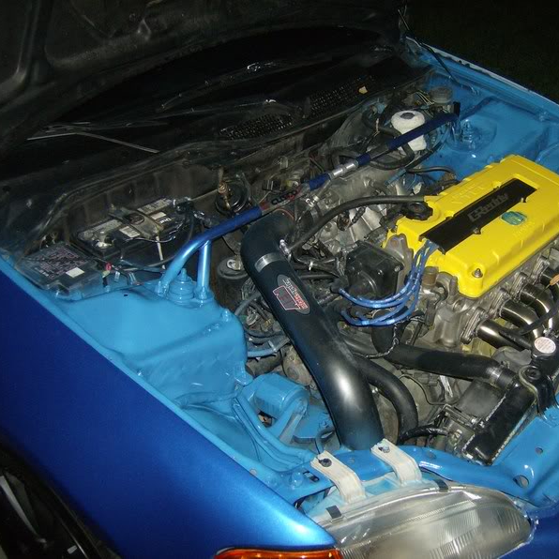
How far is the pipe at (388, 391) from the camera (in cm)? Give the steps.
Endpoints: (356, 354), (403, 434)
Real size ≈ 19.1 cm
Apparent size = √((403 - 356)² + (434 - 354)²) = 93 px
Focal length ≈ 780 px
Depth = focal length · real size / apparent size = 780 · 19.1 / 93 = 160.2 cm
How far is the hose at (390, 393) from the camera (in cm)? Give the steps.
Endpoints: (356, 355), (402, 435)
Real size ≈ 19.0 cm
Apparent size = √((402 - 356)² + (435 - 355)²) = 92 px
Depth = focal length · real size / apparent size = 780 · 19.0 / 92 = 161.1 cm
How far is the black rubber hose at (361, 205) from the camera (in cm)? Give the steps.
Endpoints: (286, 246), (429, 208)
Real size ≈ 32.7 cm
Apparent size = √((429 - 286)² + (246 - 208)²) = 148 px
Depth = focal length · real size / apparent size = 780 · 32.7 / 148 = 172.3 cm
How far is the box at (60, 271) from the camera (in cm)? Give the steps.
Endpoints: (20, 268), (98, 268)
Real size ≈ 16.8 cm
Apparent size = 98 - 20 = 78 px
Depth = focal length · real size / apparent size = 780 · 16.8 / 78 = 168.0 cm
